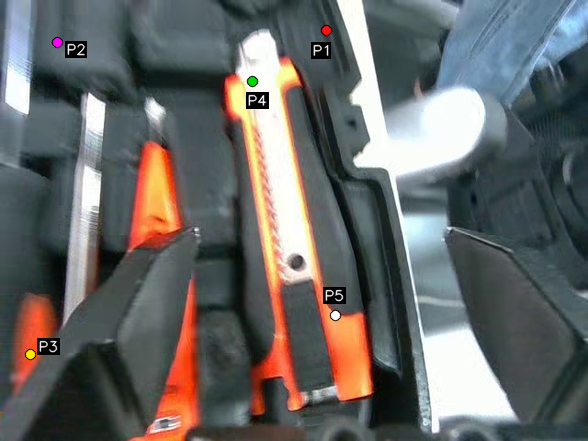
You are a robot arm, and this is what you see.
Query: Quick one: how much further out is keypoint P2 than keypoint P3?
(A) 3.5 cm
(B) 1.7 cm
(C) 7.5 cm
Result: (A) 3.5 cm
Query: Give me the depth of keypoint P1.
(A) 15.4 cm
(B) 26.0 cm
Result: (A) 15.4 cm
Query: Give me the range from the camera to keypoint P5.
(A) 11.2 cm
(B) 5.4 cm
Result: (A) 11.2 cm
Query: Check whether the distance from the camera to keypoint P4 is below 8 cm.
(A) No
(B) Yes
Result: (A) No
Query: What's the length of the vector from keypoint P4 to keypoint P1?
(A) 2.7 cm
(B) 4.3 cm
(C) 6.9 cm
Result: (B) 4.3 cm
